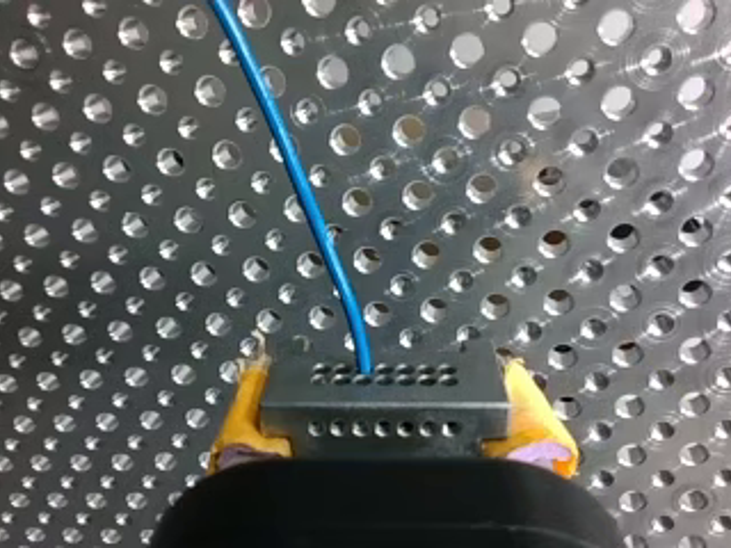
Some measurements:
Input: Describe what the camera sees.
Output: A shiny metal surface covered in rows of round holes or dimples fills the view. A blue cable or rod runs from the top edge down to a grey metal block with small holes, which sits at the end of a black part at the bottom. Yellow pieces stick out on either side of the block.
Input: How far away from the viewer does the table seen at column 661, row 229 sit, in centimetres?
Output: 20.5 cm.
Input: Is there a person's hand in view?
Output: No, there isn't.
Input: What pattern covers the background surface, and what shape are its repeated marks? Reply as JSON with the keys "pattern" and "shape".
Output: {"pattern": "regular rows of holes or dimples", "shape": "round"}
